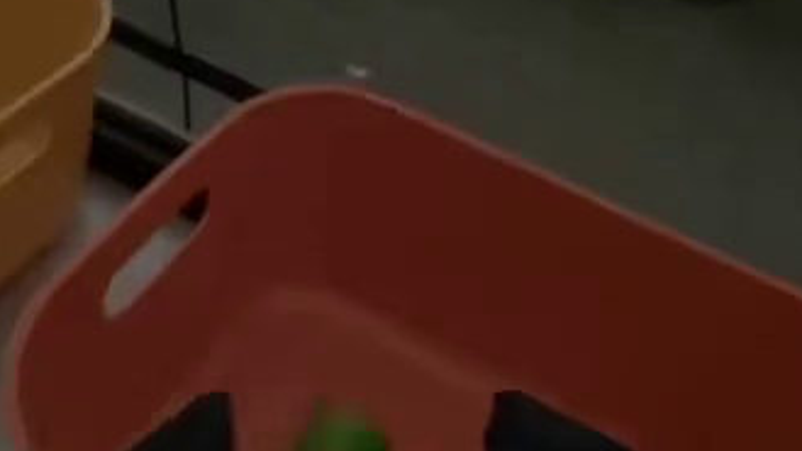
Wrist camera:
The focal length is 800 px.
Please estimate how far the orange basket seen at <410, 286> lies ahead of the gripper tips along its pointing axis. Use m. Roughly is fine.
~0.13 m
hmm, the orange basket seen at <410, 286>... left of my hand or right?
right
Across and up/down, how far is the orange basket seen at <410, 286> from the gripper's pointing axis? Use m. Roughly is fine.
right by 0.03 m and down by 0.03 m
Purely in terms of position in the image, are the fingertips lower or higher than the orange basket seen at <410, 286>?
lower
